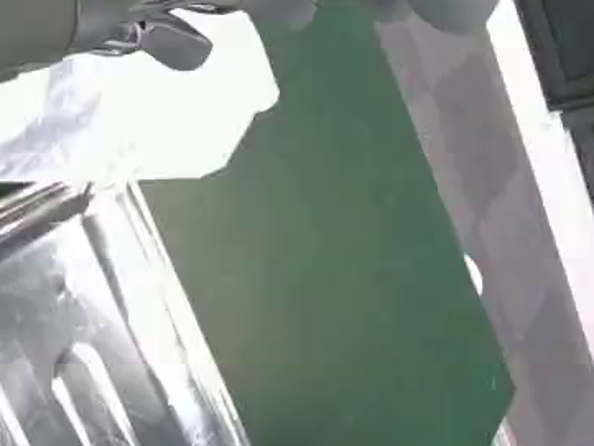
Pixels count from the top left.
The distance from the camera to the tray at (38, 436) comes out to 26 centimetres.
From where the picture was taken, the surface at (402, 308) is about 57 centimetres away.
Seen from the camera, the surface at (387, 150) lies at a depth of 59 centimetres.
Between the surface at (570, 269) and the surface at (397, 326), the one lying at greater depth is the surface at (570, 269).
